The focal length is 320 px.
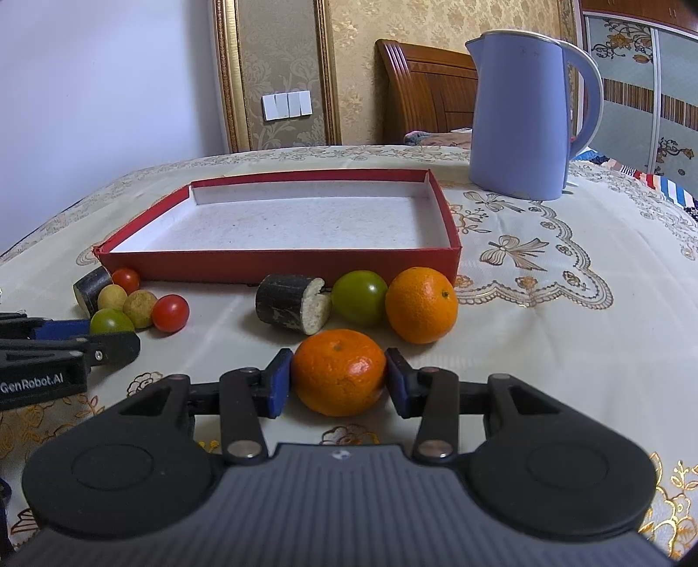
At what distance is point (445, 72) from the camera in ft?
3.935

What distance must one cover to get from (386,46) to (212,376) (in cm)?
133.0

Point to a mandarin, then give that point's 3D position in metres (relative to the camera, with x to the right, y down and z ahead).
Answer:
(339, 371), at (0.000, 0.036, 0.119)

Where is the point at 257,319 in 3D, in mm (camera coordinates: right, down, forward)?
(-54, 28, 210)

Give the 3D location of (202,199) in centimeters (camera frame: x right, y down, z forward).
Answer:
(-18.8, -10.4, 40.8)

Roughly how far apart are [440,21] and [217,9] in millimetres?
1048

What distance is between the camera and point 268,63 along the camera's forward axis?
885 millimetres

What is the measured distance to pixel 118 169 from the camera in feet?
2.716

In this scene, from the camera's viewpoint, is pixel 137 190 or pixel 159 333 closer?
pixel 159 333

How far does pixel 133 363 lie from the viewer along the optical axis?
0.575 feet

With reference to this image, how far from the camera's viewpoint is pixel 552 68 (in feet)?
0.936

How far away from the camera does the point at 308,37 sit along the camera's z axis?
2.953 ft

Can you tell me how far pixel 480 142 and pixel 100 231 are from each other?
570mm

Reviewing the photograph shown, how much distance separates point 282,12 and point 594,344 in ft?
3.914

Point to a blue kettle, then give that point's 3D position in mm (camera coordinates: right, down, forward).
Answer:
[521, 117], at (231, -202, 331)

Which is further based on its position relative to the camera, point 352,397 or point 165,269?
point 165,269

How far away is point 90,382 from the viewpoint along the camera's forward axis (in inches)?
6.21

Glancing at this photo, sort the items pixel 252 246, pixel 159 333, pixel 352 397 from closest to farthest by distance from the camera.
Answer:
pixel 352 397 < pixel 159 333 < pixel 252 246

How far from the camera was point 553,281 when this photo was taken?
0.214m
